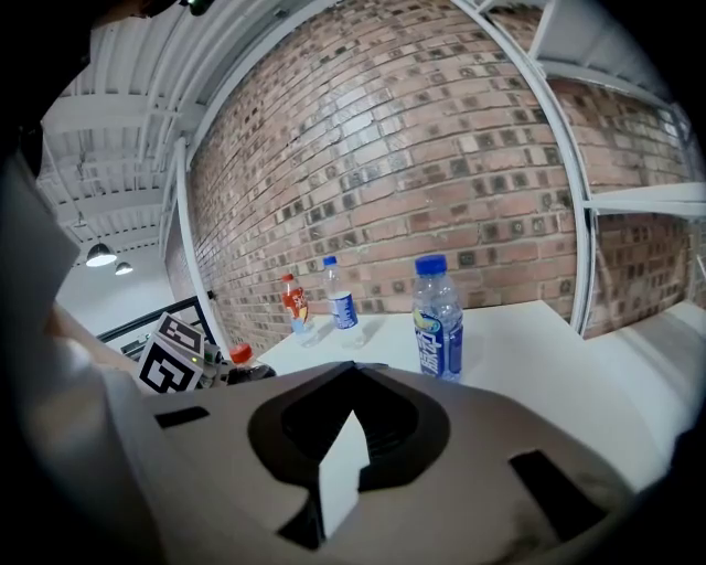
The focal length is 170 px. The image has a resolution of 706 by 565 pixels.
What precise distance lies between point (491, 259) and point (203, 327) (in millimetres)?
2140

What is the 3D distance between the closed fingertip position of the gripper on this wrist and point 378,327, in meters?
0.406

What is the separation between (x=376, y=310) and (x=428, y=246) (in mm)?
275

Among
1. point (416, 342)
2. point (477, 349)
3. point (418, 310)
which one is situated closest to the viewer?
point (418, 310)

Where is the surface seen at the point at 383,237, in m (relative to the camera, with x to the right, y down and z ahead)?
(0.094, -0.125, 0.498)

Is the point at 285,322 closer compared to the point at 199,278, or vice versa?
the point at 285,322

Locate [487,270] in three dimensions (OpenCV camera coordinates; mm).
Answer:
(370, -21, 387)

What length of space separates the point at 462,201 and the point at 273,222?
0.742 metres

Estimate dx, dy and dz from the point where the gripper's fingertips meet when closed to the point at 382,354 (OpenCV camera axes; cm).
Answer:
(7.6, 12.6, 26.1)

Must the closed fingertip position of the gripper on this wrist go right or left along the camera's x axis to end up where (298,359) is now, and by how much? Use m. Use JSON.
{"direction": "left", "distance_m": 0.145}

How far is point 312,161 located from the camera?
21.01 inches

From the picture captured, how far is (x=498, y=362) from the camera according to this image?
23.7 centimetres

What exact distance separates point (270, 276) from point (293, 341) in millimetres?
433

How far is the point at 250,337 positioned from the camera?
1.178 meters

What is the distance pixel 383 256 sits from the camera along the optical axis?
51.5 cm

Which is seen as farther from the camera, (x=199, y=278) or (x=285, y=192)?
(x=199, y=278)

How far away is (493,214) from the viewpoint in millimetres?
342

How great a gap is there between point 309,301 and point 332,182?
1.618 ft

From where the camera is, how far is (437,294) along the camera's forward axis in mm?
203

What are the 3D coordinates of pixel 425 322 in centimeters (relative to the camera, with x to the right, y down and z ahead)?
(10.1, 6.2, 21.8)

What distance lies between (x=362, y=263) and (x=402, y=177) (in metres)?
0.293

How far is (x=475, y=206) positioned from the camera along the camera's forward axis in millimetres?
359

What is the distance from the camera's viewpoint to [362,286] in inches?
22.75

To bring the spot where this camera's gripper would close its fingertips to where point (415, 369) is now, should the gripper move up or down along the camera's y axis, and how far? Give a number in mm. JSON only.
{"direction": "down", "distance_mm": 133}

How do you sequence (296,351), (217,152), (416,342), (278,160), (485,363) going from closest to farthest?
(485,363) < (416,342) < (296,351) < (278,160) < (217,152)

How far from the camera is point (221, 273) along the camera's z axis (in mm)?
1161

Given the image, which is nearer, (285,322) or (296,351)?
(296,351)
